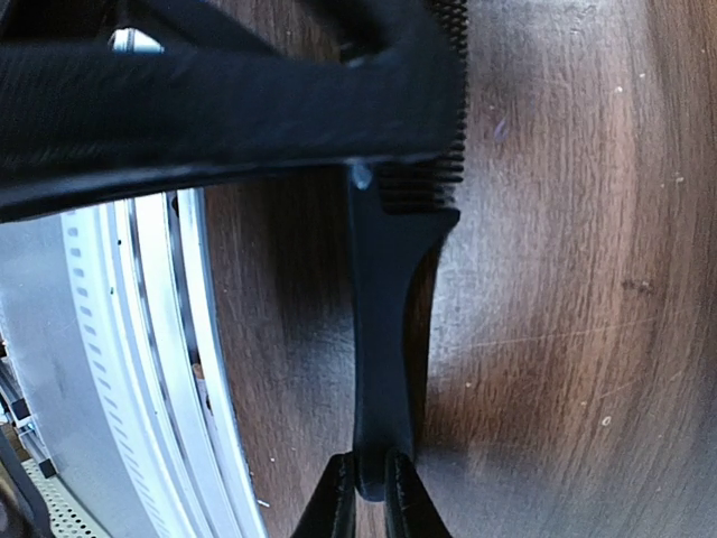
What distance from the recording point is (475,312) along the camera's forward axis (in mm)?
82

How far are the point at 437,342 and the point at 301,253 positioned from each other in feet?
0.136

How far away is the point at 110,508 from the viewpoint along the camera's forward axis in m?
0.275

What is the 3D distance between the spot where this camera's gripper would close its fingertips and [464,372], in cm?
3.7

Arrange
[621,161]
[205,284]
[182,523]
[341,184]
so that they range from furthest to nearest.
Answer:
1. [182,523]
2. [205,284]
3. [341,184]
4. [621,161]

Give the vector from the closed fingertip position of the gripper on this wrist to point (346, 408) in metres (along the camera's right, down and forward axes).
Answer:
(-0.007, -0.014, 0.012)

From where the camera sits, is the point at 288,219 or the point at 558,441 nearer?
the point at 558,441

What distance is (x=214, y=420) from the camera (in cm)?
13.6

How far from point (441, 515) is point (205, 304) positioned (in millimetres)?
103

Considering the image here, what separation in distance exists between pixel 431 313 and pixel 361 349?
0.061ft

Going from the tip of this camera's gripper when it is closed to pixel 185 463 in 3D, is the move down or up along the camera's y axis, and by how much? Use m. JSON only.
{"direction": "down", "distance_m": 0.043}

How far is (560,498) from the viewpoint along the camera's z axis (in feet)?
0.264

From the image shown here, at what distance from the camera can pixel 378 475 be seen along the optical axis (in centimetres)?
8.9

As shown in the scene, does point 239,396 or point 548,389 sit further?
point 239,396

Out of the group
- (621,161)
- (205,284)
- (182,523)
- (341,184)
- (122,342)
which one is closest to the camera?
(621,161)

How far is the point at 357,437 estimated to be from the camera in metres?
0.087

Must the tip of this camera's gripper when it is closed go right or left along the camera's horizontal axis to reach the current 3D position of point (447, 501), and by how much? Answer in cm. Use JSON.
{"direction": "right", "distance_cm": 2.3}

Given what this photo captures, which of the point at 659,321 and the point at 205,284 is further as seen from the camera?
the point at 205,284

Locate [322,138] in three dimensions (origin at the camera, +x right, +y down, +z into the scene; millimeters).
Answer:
(-4, -13, 38)

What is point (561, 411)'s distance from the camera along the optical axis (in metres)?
0.077

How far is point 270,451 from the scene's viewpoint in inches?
4.91

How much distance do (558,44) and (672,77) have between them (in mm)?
25

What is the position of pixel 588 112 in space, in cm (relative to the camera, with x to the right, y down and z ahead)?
(4.5, -3.1, 6.2)

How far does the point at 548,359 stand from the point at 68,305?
0.244 metres

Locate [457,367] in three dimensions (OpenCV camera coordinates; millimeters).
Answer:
(22, 24, 87)

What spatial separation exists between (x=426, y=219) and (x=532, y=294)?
2.8cm

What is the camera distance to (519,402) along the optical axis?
0.081m
